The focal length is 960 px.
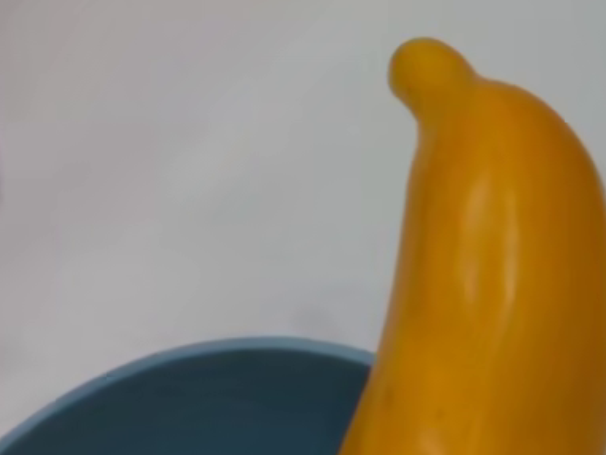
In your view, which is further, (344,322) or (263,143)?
(263,143)

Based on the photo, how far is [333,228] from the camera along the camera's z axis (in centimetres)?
39.2

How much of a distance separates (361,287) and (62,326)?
126 mm

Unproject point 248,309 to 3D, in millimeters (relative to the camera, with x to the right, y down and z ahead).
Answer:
(-21, 32, 376)

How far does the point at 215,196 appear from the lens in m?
0.43

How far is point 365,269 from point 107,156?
0.537 feet

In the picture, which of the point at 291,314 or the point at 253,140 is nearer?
the point at 291,314

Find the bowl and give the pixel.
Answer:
(137,452)

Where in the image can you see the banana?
(505, 328)

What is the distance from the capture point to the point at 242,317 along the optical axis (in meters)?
0.37

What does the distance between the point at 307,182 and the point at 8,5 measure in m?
0.29

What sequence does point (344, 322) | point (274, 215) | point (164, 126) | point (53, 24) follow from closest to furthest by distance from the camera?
1. point (344, 322)
2. point (274, 215)
3. point (164, 126)
4. point (53, 24)

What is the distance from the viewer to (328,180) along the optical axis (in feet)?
1.35

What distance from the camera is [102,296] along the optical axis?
0.41 meters

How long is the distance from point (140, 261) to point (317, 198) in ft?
0.26

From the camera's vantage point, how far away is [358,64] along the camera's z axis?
1.513 ft

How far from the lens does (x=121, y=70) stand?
0.52m

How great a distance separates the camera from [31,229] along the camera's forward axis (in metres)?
0.45

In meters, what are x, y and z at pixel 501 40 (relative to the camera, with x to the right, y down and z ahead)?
(0.092, -0.087, 0.440)
